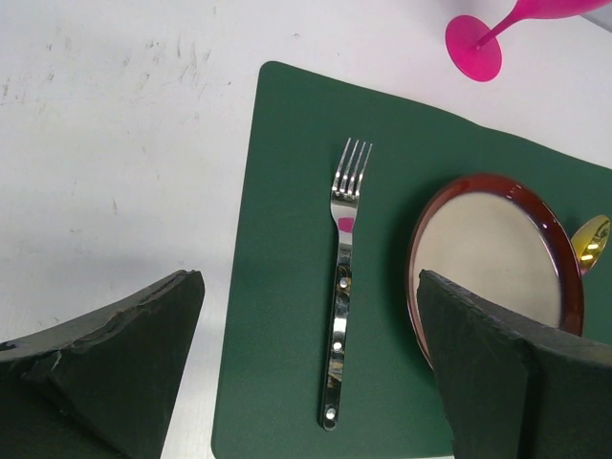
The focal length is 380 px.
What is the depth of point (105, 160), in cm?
24.4
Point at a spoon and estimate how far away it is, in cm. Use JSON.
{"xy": [589, 239], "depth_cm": 36.3}
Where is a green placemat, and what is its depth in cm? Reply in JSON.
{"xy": [307, 115], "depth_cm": 30.3}
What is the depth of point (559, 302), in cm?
35.4
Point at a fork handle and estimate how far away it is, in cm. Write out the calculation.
Position in the image: (330, 406)
Edges: (328, 430), (345, 263)
Apparent size = √((345 − 328)² + (430 − 263)²) = 168 px
True size ≈ 11.9 cm
Distance from the camera = focal length × true size / apparent size = 380 × 11.9 / 168 = 26.9 cm
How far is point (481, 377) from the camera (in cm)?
9.3
